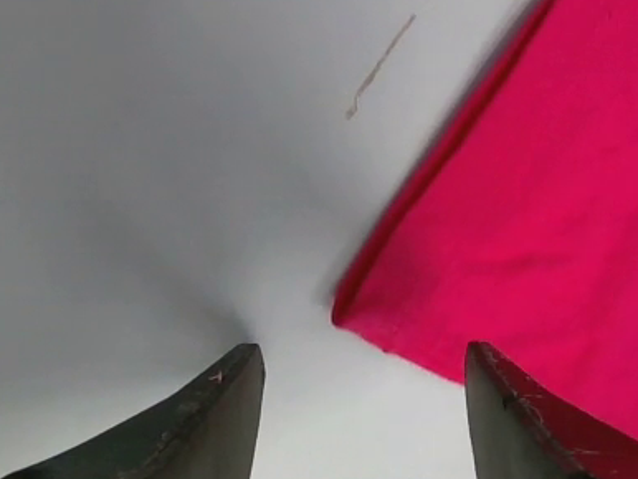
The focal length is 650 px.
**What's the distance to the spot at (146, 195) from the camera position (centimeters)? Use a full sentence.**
Relative to the camera, the spot at (146, 195) sits at a depth of 13 cm.

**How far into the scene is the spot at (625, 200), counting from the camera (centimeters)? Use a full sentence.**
Measured from the camera, the spot at (625, 200) is 18 cm away.

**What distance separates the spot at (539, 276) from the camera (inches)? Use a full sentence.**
The spot at (539, 276) has a depth from the camera of 7 in.

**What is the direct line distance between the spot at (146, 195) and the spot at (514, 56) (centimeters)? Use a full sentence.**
Going straight from the spot at (146, 195) to the spot at (514, 56) covers 9 cm.

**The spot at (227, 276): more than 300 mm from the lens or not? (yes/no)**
no

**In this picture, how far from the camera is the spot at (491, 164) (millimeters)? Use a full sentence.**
Measured from the camera, the spot at (491, 164) is 159 mm away.

